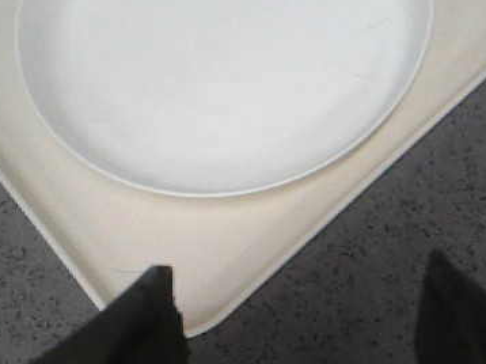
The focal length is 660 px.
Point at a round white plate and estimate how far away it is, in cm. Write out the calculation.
Position in the image: (226, 21)
Edges: (16, 30), (429, 30)
Size in the image = 429 - 16 = 413 px
Real size ≈ 18.3 cm
Depth = focal length * real size / size in the image = 660 * 18.3 / 413 = 29.2 cm
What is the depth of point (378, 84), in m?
0.290
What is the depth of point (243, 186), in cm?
27.5
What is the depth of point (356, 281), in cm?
26.5
